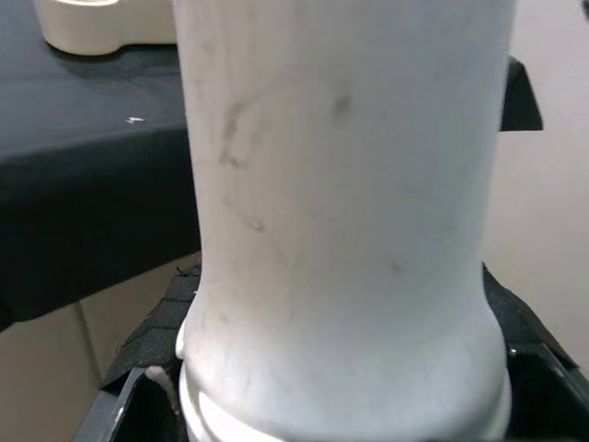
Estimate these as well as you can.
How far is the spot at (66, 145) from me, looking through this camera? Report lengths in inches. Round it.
9
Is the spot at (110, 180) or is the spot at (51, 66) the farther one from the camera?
spot at (51, 66)
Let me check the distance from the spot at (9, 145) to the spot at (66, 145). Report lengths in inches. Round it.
1
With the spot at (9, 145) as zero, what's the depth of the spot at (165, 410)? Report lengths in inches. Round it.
-6
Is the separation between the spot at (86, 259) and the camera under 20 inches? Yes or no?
Yes
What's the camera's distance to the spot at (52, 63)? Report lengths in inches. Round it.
11
